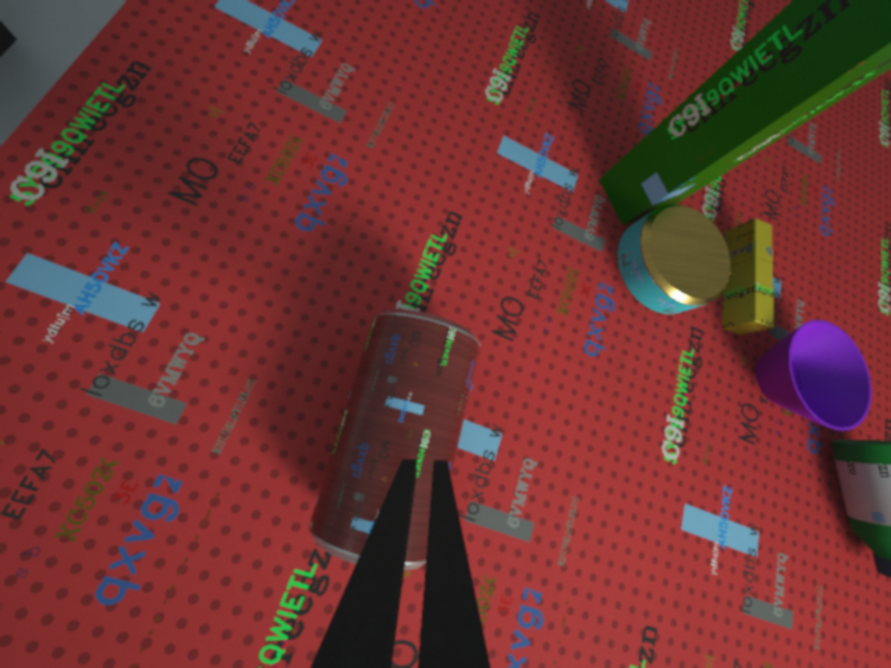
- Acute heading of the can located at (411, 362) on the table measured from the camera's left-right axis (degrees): 76
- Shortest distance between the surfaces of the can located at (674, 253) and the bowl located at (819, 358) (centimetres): 6.3
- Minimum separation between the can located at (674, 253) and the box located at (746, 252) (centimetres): 2.9
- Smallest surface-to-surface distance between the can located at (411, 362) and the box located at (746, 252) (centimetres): 24.2
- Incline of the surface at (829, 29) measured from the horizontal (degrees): 90
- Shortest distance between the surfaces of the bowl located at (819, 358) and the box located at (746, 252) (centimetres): 1.2
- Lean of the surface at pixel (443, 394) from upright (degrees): 69
